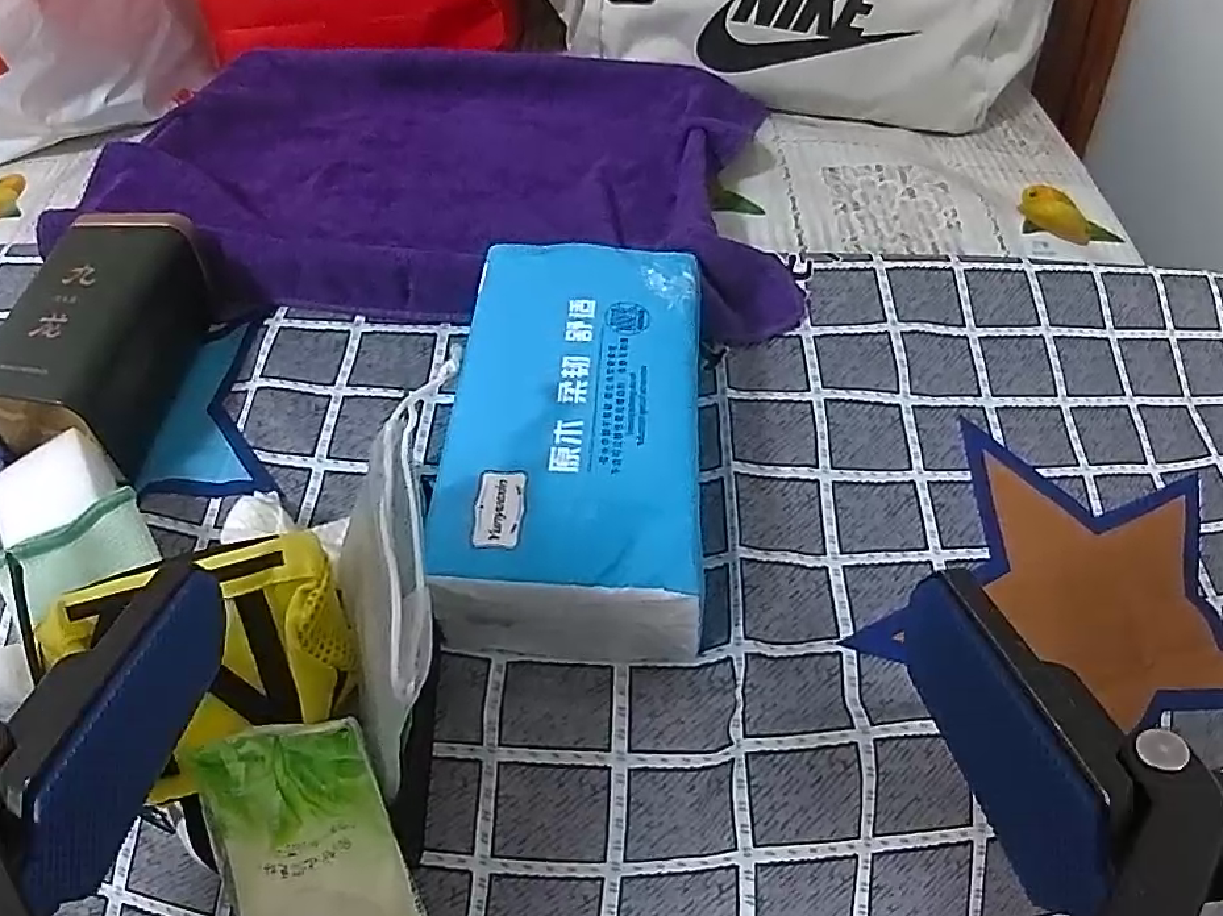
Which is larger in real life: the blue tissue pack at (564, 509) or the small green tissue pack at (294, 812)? blue tissue pack
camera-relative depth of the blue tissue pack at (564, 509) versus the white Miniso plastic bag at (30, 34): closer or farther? closer
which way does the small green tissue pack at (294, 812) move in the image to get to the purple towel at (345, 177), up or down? up
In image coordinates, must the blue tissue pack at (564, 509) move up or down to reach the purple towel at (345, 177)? up
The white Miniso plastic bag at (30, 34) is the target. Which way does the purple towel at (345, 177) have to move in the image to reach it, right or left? left
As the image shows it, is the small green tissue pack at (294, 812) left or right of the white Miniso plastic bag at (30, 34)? right
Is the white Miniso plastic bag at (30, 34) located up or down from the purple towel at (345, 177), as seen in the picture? up
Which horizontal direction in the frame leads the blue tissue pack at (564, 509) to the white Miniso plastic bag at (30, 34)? left
